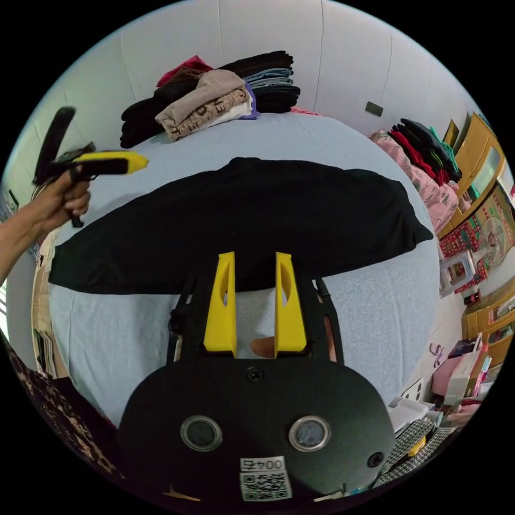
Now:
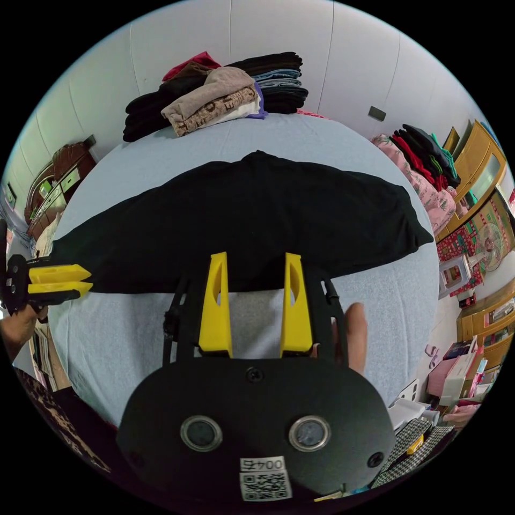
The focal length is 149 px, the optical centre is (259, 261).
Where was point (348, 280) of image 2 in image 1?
[334, 280]
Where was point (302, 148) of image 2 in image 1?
[293, 147]
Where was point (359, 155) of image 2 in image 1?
[354, 151]
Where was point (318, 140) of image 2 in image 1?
[311, 138]
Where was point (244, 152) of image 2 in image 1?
[234, 154]
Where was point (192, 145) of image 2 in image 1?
[186, 150]
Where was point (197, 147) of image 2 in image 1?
[190, 152]
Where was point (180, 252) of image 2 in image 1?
[167, 255]
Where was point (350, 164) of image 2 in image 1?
[343, 161]
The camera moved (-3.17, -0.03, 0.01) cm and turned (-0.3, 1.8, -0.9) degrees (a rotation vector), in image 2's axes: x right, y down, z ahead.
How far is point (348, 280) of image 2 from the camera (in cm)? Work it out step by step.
Match in image 1: (334, 280)
Lens distortion: too large to triangulate
Estimated depth ≈ 18.9 cm
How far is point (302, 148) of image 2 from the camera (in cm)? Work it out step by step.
Match in image 1: (293, 147)
Lens distortion: too large to triangulate
Estimated depth ≈ 33.9 cm
